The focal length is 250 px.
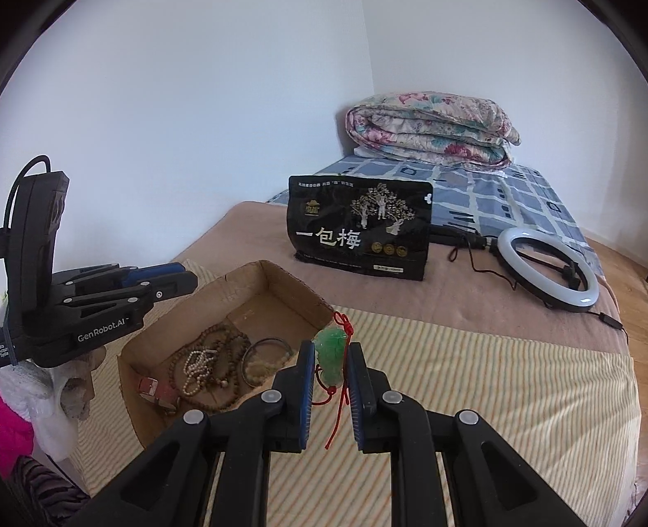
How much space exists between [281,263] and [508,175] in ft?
3.51

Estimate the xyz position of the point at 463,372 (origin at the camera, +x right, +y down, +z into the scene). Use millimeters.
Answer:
(161, 123, 241)

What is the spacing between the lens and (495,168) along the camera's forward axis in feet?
2.69

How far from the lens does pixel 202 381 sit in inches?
10.38

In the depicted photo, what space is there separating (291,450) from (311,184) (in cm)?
38.4

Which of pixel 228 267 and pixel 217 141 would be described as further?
pixel 217 141

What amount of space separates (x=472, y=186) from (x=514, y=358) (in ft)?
2.24

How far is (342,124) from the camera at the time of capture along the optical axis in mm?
1061

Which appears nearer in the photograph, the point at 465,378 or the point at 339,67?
the point at 465,378

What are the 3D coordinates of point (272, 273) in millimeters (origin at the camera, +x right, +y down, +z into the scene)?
(-74, 14, 356)

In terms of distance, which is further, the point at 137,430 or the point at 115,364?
the point at 115,364

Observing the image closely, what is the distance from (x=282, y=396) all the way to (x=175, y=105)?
0.63 metres

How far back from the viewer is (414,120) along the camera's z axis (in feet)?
2.88

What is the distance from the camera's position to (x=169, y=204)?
500 millimetres

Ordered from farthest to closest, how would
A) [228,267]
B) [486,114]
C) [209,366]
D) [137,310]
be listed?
[486,114]
[228,267]
[209,366]
[137,310]

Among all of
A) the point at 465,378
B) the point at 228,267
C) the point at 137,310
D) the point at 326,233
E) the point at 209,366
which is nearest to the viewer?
the point at 137,310

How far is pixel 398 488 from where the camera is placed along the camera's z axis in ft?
0.12

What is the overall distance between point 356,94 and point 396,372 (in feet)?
4.30

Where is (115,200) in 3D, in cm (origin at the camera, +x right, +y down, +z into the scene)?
(-42.5, -13.9, 37.9)

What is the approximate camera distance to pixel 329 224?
0.41m

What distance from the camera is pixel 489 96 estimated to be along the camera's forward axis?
0.94m

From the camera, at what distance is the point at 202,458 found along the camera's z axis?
0.05 metres

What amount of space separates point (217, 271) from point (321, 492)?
0.41 m
